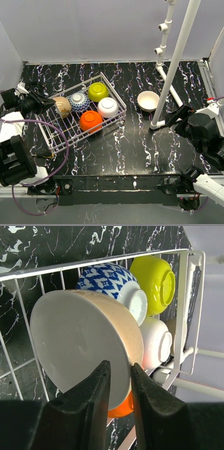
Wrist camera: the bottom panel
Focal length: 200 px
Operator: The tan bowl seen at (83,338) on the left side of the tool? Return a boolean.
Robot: True
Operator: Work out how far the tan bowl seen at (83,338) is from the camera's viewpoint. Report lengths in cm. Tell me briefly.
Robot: The depth is 17.7 cm.
